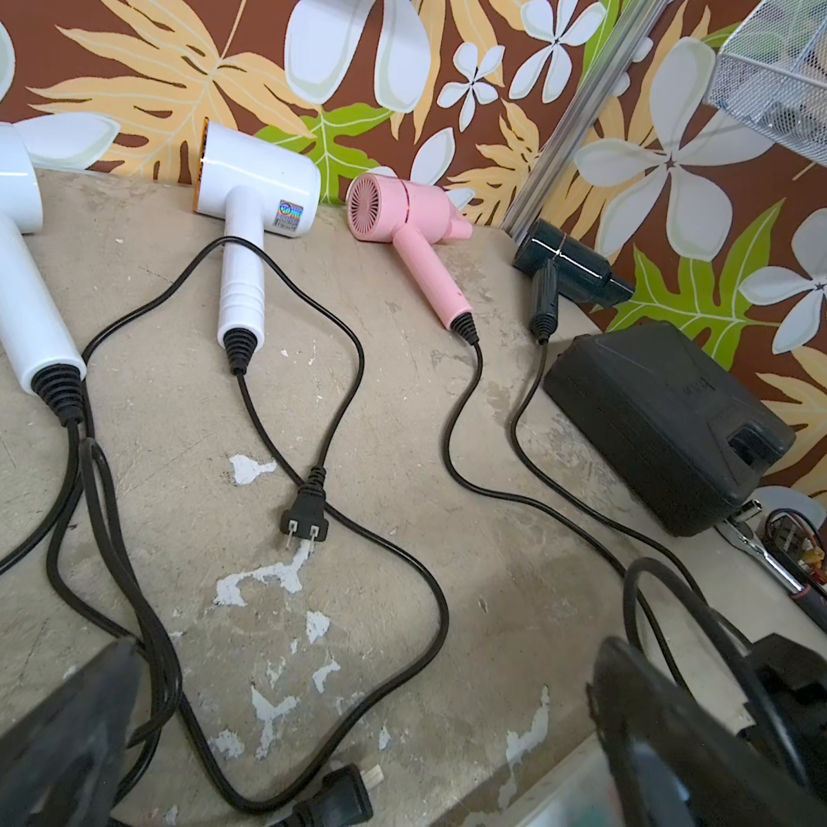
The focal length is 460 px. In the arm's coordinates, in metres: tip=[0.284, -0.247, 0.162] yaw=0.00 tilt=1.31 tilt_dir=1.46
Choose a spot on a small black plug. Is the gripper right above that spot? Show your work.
Small black plug: pixel (303, 521)
Where the gripper would land: (236, 800)
Gap right in the image ≈ 0.011 m
Gap up in the image ≈ 0.116 m
Image right, in the arm's axes = (cos(yaw), sin(yaw)) = (cos(0.00), sin(0.00)) = (1.000, 0.000)
Image up, in the arm's axes = (-sin(yaw), cos(yaw)) = (0.000, 1.000)
Move = gap right × image right + gap up × image up = 0.011 × (1.000, 0.000) + 0.116 × (0.000, 1.000) = (0.011, 0.116) m
Target = tip + move = (0.284, -0.247) + (0.011, 0.116) = (0.295, -0.131) m
Distance to move = √(0.011² + 0.116²) = 0.117 m
Lined up (within 0.02 m)? 0.117 ≥ 0.02, so no
